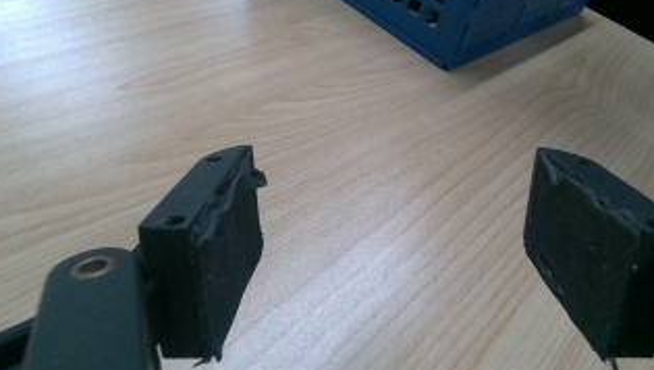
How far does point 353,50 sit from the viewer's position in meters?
0.331

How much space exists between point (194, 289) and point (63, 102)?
21.3 centimetres

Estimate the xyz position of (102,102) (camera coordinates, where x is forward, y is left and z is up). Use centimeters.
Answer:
(25.1, 11.9, 4.4)

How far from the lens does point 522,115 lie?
31.1 centimetres

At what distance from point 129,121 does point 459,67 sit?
234 millimetres

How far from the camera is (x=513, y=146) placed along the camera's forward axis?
0.285 meters

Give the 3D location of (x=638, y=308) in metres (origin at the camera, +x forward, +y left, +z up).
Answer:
(0.071, -0.053, -0.021)

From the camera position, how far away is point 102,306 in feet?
0.220

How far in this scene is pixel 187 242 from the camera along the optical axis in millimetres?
75

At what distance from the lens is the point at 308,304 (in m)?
0.189

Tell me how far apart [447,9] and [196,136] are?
0.633ft

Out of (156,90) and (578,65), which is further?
(578,65)

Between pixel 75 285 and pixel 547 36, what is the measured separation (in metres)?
0.441

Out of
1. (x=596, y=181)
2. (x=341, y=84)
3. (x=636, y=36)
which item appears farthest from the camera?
(x=636, y=36)

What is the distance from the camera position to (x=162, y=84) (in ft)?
0.886

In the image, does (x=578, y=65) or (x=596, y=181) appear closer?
(x=596, y=181)

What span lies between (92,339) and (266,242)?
147 millimetres

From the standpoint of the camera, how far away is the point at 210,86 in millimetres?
275

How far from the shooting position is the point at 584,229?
81 millimetres

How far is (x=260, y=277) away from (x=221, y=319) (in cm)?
10.9

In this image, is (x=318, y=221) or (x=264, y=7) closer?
(x=318, y=221)

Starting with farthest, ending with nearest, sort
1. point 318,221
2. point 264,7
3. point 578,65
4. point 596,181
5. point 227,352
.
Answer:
point 578,65, point 264,7, point 318,221, point 227,352, point 596,181

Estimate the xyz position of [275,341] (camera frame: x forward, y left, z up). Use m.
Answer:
(0.177, 0.020, -0.061)
